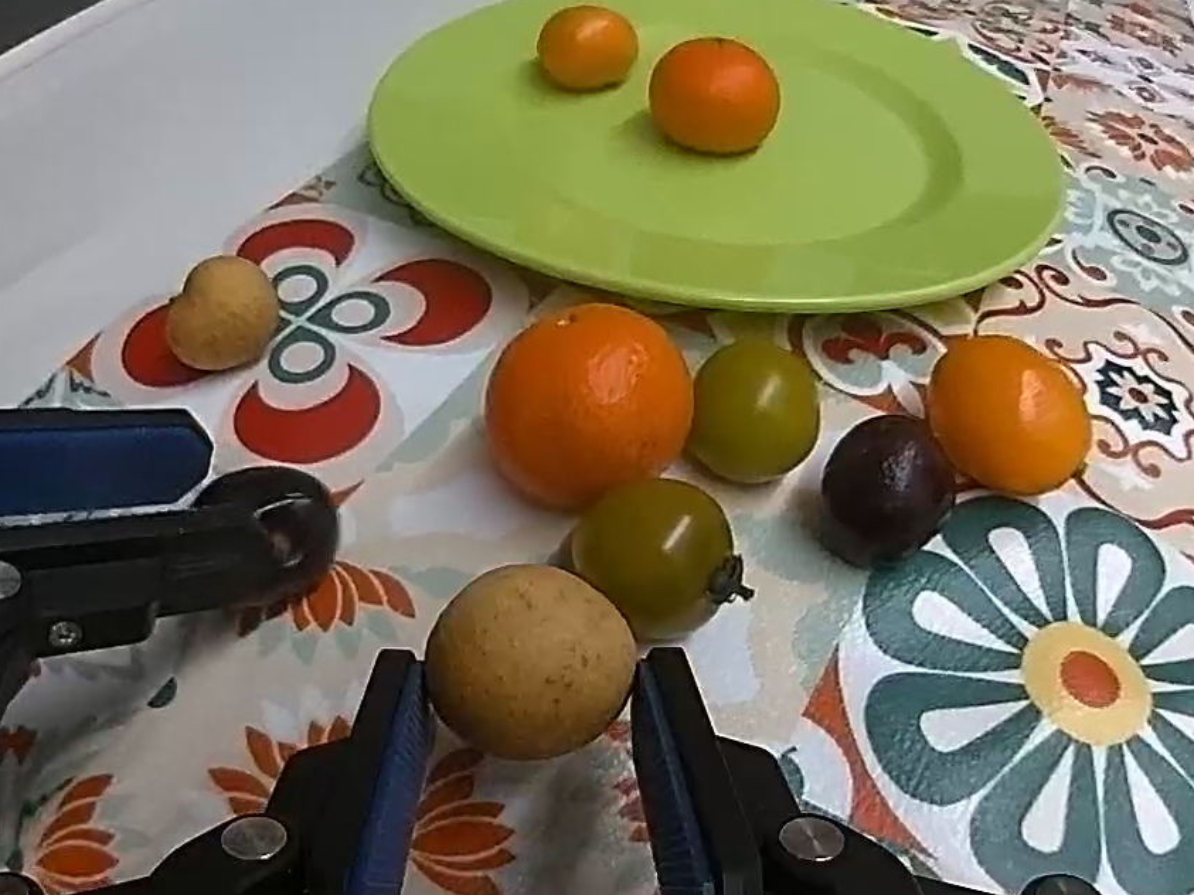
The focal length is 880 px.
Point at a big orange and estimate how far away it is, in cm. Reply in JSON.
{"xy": [591, 401], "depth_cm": 14.9}
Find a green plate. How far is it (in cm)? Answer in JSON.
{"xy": [928, 200], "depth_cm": 22.9}
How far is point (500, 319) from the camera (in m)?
0.212
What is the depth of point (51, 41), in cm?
40.0
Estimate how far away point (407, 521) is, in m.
0.172
